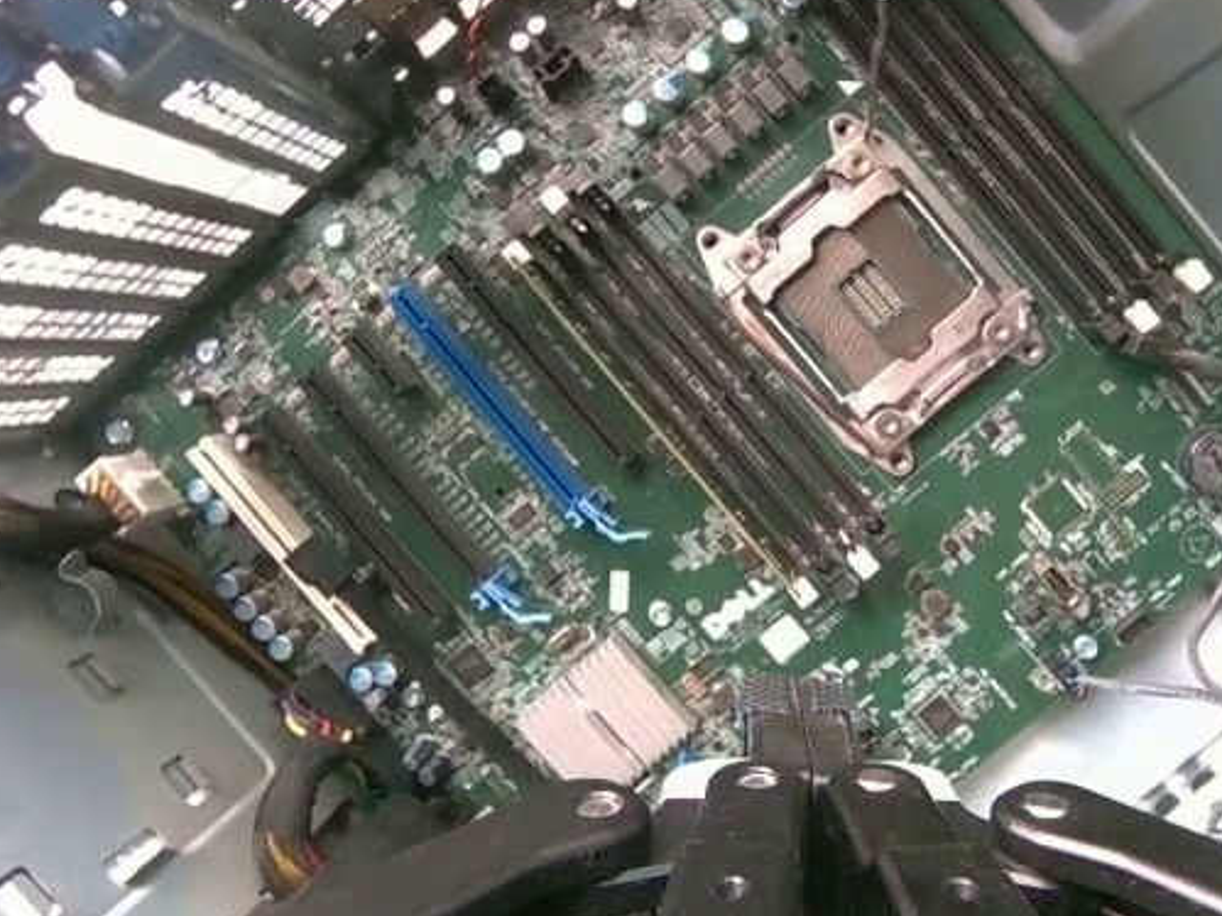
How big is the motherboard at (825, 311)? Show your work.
True size ≈ 30.7 cm
Edges: (356, 691), (1081, 104)
Size in the image = √((1081 − 356)² + (691 − 104)²) = 933 px
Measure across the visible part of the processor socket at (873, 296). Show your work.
True size ≈ 8.3 cm
Edges: (787, 196), (956, 393)
Size in the image = √((956 − 787)² + (393 − 196)²) = 260 px
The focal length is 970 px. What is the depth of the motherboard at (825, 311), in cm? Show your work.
Distance = focal length × true size ÷ size in the image = 970 × 30.7 ÷ 933 = 31.9 cm
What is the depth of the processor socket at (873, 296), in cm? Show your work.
Distance = focal length × true size ÷ size in the image = 970 × 8.3 ÷ 260 = 31.0 cm
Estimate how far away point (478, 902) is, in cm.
8.5
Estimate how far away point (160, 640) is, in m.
0.299
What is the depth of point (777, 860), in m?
0.088
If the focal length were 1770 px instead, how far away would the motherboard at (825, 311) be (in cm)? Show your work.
Distance = focal length × true size ÷ size in the image = 1770 × 30.7 ÷ 933 = 58.2 cm
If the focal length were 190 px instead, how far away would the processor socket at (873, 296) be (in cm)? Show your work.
Distance = focal length × true size ÷ size in the image = 190 × 8.3 ÷ 260 = 6.1 cm
